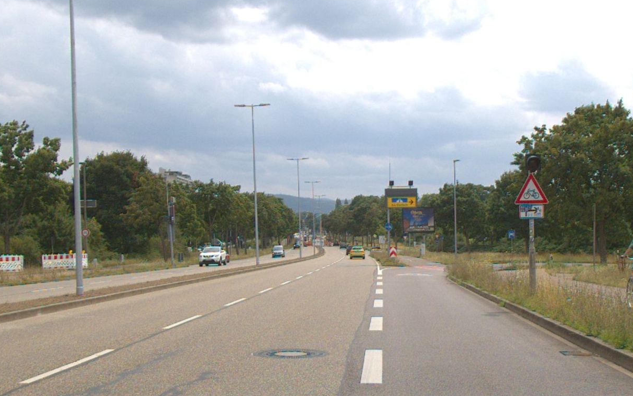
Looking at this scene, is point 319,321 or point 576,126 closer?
point 319,321

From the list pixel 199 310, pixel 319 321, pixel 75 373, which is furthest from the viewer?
pixel 199 310

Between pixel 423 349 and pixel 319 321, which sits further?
pixel 319 321

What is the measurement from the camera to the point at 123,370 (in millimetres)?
10413

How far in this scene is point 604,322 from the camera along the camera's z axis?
12.8 meters

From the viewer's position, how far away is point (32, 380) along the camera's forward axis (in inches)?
386

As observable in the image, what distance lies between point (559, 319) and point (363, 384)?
777 centimetres

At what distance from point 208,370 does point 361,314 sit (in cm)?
882

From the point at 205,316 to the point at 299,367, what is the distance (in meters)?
8.20

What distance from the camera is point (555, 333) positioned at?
14899 mm

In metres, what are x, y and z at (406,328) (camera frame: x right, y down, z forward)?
(1.67, 2.30, 15.59)

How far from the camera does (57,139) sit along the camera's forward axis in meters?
71.4

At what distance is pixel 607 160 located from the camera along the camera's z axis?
6462 cm

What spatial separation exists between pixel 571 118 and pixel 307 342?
6031 centimetres

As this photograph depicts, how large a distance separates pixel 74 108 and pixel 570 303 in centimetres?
1410

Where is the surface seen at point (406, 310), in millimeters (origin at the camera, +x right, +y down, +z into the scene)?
(2157, 2584, 20166)

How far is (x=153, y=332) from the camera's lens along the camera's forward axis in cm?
1483

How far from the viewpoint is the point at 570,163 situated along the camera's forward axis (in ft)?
219

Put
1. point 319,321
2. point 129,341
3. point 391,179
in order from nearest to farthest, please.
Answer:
point 129,341
point 319,321
point 391,179

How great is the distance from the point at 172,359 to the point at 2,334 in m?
5.01

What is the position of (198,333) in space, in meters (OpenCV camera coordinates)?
(-2.04, 2.25, 14.70)

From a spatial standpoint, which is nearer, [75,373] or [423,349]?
[75,373]

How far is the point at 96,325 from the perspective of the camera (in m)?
16.4
